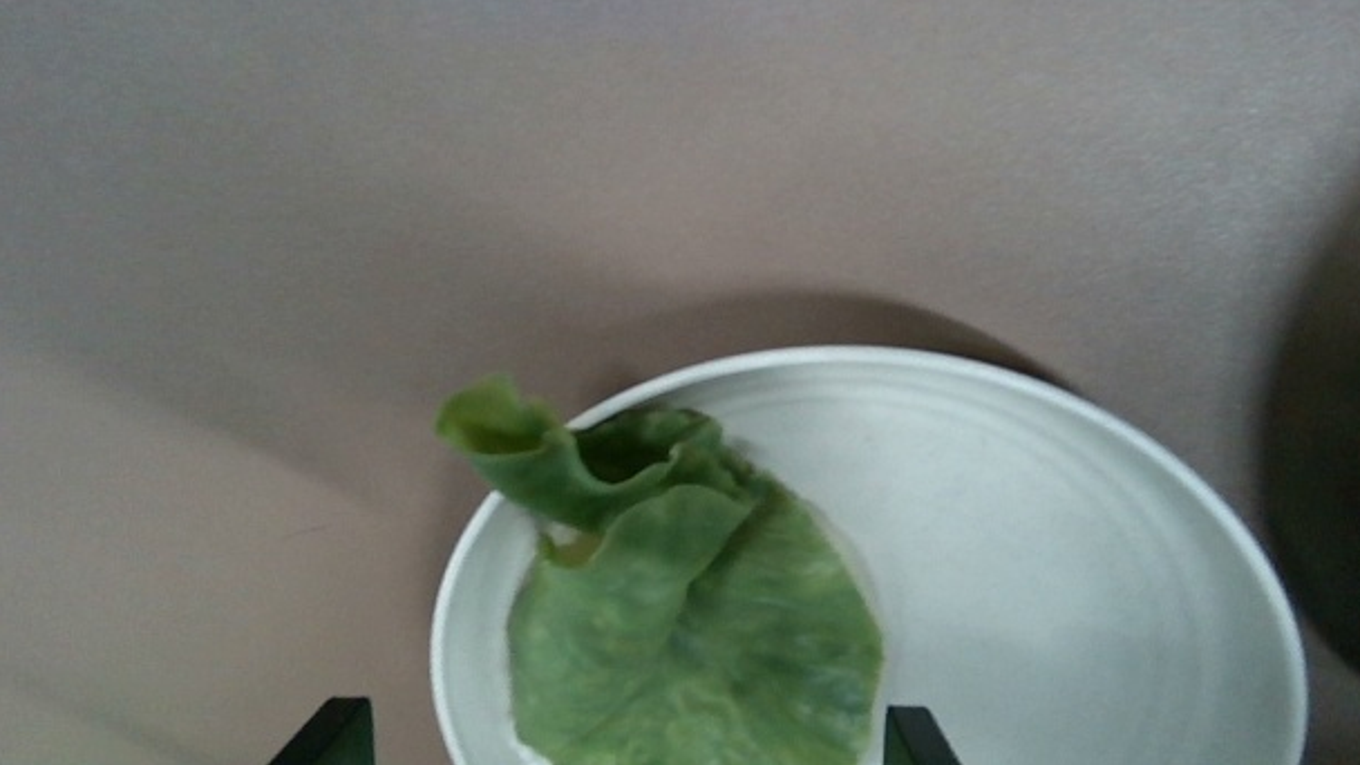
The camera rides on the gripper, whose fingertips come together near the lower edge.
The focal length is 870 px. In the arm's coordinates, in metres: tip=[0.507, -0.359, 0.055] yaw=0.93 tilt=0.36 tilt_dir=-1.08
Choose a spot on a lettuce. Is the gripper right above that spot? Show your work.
Lettuce: pixel (690, 645)
Spot straight below the gripper: (665, 621)
Gap right in the image ~ 0.004 m
Gap up in the image ~ -0.014 m
Image right, in the arm's axes = (cos(yaw), sin(yaw)) = (cos(0.93), sin(0.93)) = (0.598, 0.802)
Image up, in the arm's axes = (-sin(yaw), cos(yaw)) = (-0.802, 0.598)
Move = gap right * image right + gap up * image up = 0.004 * (0.598, 0.802) + (-0.014) * (-0.802, 0.598) = (0.014, -0.005) m
New position = tip + move = (0.507, -0.359) + (0.014, -0.005) = (0.521, -0.364) m
Length of the move = sqrt(0.014**2 + (-0.005)**2) = 0.015 m
Lined up (within 0.02 m)? 0.015 < 0.02, so yes
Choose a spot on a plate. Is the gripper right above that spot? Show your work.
Plate: pixel (1081, 589)
Spot straight below the gripper: (665, 621)
Gap right in the image ~ 0.094 m
Gap up in the image ~ 0.006 m
Image right, in the arm's axes = (cos(yaw), sin(yaw)) = (cos(0.93), sin(0.93)) = (0.598, 0.802)
Image up, in the arm's axes = (-sin(yaw), cos(yaw)) = (-0.802, 0.598)
Move = gap right * image right + gap up * image up = 0.094 * (0.598, 0.802) + 0.006 * (-0.802, 0.598) = (0.051, 0.079) m
New position = tip + move = (0.507, -0.359) + (0.051, 0.079) = (0.558, -0.280) m
Length of the move = sqrt(0.051**2 + 0.079**2) = 0.094 m
Lined up (within 0.02 m)? 0.094 >= 0.02, so no
